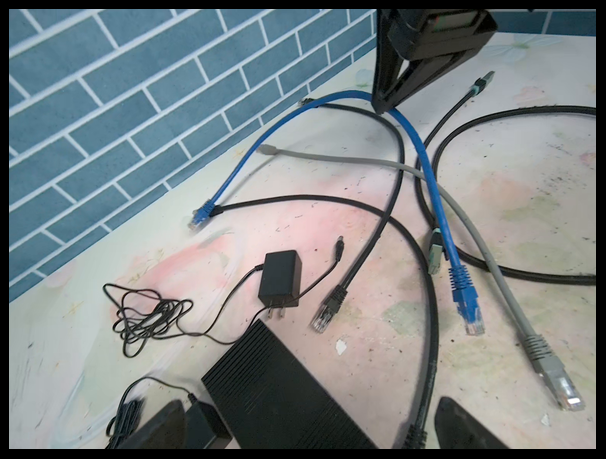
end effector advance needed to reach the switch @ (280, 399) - 0.065 m.
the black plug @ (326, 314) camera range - 0.234 m.
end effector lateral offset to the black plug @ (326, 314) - Right: 0.019 m.
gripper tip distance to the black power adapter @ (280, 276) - 0.165 m.
